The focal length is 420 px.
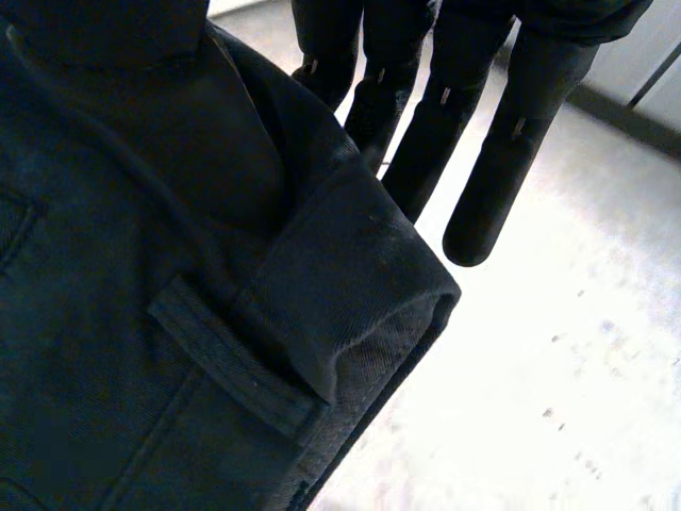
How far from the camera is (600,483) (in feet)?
1.770

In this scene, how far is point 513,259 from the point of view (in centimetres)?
76.5

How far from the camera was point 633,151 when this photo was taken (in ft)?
3.714

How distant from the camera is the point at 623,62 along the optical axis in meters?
1.100

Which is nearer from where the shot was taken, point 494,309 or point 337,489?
point 337,489

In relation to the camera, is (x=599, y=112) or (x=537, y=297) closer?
(x=537, y=297)

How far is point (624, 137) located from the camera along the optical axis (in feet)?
3.837

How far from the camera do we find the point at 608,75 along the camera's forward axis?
1.133m

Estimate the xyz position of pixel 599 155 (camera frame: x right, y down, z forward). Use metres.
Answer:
(0.681, -0.249, 1.077)

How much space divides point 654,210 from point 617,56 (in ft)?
1.432

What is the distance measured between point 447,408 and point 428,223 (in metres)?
0.342

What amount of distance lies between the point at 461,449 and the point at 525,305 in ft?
0.942

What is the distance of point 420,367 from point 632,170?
88.7 centimetres

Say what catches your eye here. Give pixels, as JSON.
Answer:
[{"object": "garment", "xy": [161, 320]}]

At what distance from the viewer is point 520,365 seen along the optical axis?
0.625 metres

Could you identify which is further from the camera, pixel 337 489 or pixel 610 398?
pixel 610 398

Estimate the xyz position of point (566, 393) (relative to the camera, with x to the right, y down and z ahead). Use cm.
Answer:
(33.9, 20.9, 61.4)

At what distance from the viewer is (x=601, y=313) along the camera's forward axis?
2.396 feet
